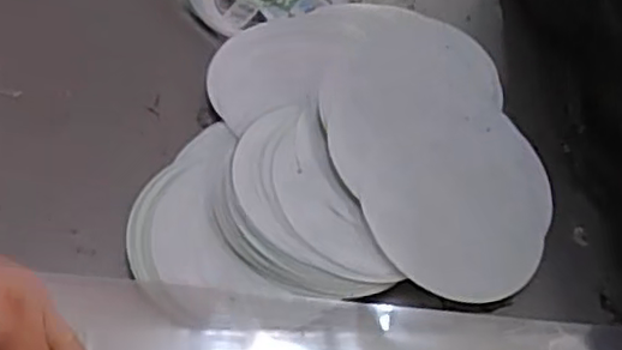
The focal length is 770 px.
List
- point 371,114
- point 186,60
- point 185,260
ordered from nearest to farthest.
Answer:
1. point 185,260
2. point 371,114
3. point 186,60

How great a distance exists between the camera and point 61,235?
0.460m

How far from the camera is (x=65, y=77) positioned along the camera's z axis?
541 mm

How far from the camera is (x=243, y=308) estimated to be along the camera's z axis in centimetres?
42.6

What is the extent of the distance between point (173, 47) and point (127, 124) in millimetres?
73

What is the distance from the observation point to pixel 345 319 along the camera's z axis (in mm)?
426

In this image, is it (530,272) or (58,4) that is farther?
(58,4)

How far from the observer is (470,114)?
0.525 meters

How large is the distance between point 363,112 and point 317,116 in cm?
3.1

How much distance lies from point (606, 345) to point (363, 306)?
135 millimetres

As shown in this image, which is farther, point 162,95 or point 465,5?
point 465,5

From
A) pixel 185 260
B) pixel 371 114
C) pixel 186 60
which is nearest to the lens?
pixel 185 260

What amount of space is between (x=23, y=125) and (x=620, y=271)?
39.3cm

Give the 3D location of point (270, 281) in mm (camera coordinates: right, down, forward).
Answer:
(-23, 60, 434)

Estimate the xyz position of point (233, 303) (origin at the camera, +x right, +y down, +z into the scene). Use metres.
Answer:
(-0.043, 0.072, 0.428)

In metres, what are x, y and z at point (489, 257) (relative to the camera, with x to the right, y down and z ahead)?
(0.107, 0.050, 0.466)

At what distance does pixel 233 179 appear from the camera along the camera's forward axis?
18.23 inches

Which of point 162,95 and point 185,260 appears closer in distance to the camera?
point 185,260

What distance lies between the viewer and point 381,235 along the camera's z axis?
0.452 meters

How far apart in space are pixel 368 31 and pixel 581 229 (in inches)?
7.99

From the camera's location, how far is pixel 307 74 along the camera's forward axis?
525mm

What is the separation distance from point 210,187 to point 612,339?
244 millimetres

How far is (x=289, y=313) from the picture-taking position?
0.424 meters
